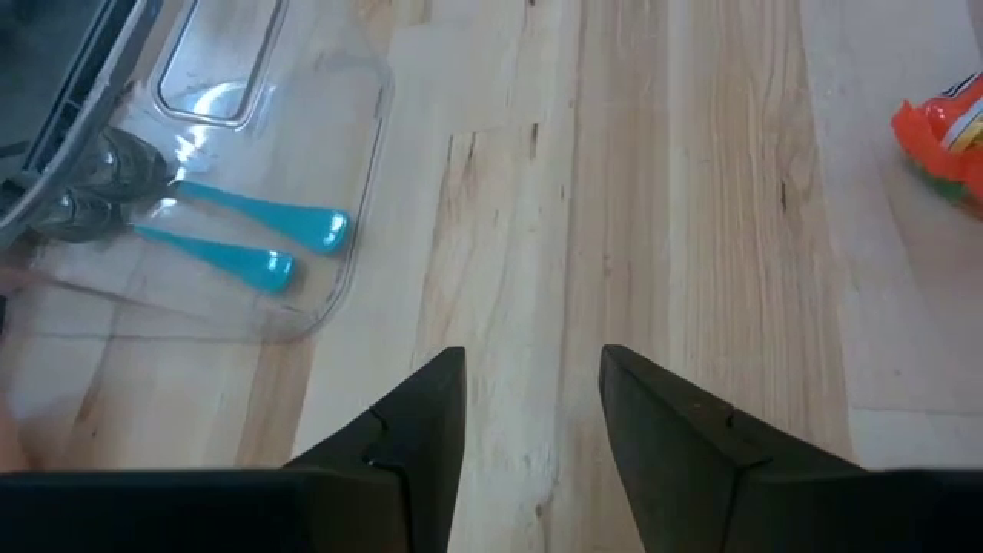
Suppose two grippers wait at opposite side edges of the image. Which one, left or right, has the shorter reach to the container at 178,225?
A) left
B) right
A) left

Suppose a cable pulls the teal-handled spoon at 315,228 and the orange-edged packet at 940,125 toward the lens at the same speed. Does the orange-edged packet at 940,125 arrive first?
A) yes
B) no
A) yes

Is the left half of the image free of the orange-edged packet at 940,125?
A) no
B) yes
B) yes

